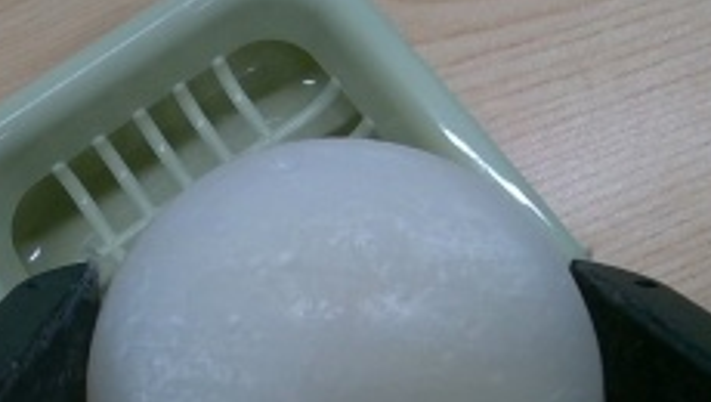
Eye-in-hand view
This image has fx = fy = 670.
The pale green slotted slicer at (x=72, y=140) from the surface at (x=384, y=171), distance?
6.3 cm

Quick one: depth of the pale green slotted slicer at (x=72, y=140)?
11.4 cm

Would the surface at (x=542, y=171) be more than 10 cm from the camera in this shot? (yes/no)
yes

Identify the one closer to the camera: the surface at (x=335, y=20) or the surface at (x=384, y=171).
the surface at (x=384, y=171)

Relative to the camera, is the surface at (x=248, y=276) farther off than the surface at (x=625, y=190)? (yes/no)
no

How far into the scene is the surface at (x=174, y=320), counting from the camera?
7.1 cm

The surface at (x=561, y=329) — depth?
7.9 cm

